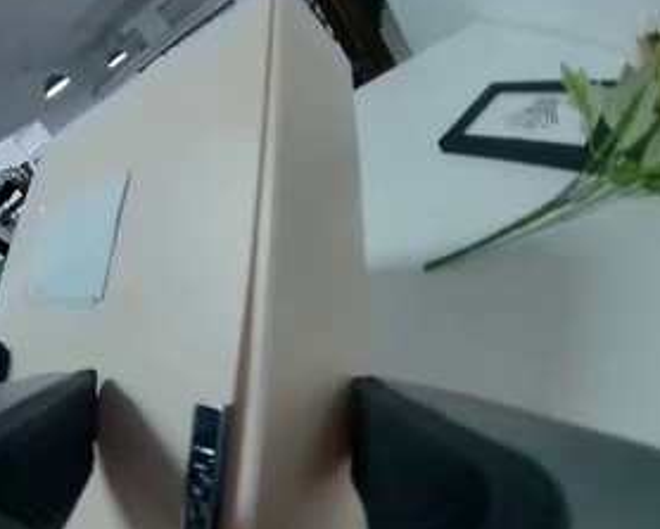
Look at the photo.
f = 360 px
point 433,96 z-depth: 17.7 inches.
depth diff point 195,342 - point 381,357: -6.7 inches.
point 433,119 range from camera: 16.1 inches.
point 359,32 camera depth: 82.4 inches.
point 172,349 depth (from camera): 3.0 inches.
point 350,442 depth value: 3.6 inches.
